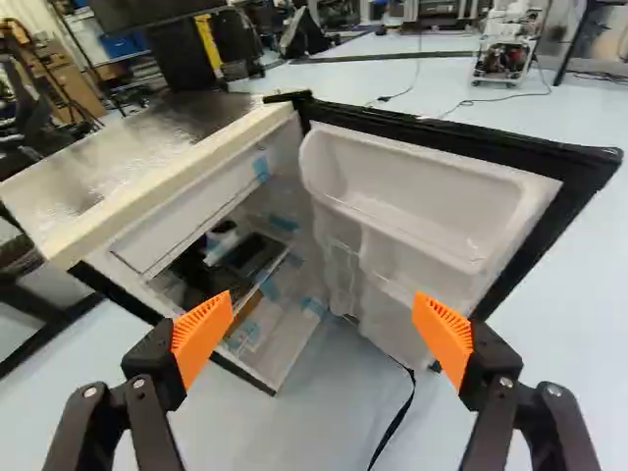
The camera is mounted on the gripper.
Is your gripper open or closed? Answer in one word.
Open
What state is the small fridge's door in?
Wide open
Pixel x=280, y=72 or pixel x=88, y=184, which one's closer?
pixel x=88, y=184
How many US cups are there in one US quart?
There are 4 US cups in one US quart.
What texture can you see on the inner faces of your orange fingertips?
They have fine parallel ridges.
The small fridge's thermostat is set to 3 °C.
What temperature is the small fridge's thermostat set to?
The thermostat is set to 3 °C.
